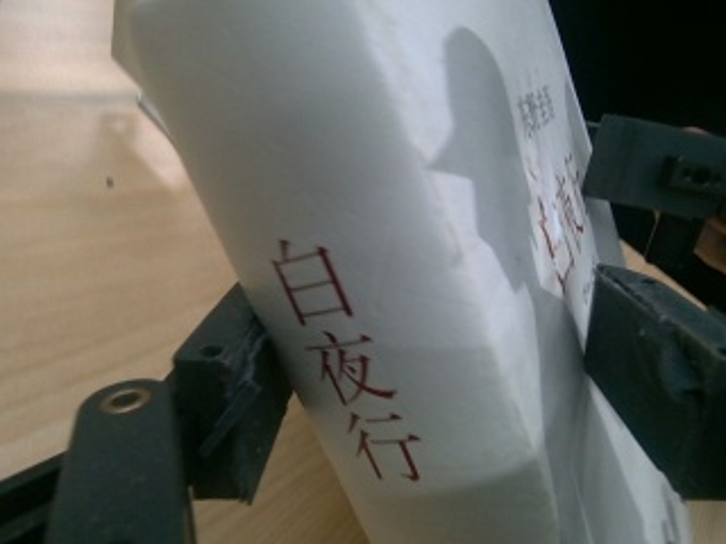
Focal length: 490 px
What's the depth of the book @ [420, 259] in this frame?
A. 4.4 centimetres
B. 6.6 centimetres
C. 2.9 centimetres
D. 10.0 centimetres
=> B. 6.6 centimetres
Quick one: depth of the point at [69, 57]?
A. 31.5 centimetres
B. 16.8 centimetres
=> A. 31.5 centimetres
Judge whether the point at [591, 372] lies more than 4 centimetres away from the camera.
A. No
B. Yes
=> B. Yes
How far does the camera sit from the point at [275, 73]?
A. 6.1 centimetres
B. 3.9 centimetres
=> A. 6.1 centimetres
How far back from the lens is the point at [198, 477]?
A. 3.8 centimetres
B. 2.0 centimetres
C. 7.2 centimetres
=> C. 7.2 centimetres
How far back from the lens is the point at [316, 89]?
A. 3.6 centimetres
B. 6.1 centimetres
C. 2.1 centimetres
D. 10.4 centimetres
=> B. 6.1 centimetres
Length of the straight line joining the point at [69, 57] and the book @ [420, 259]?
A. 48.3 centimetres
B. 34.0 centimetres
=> B. 34.0 centimetres
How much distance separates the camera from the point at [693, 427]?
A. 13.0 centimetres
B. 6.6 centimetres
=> B. 6.6 centimetres
